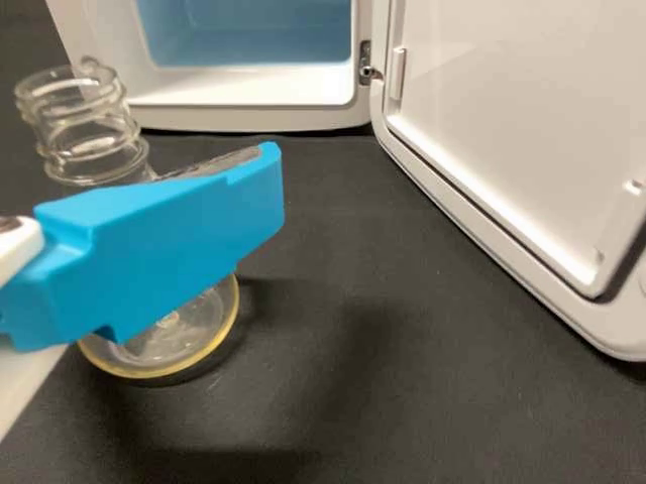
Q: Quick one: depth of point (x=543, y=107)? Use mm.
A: 208 millimeters
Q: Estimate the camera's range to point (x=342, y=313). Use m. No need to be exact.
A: 0.25 meters
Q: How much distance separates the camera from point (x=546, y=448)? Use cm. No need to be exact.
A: 19 centimeters
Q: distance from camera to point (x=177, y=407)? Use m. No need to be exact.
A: 0.21 meters
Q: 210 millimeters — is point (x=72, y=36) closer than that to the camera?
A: No
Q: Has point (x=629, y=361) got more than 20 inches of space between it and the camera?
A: No
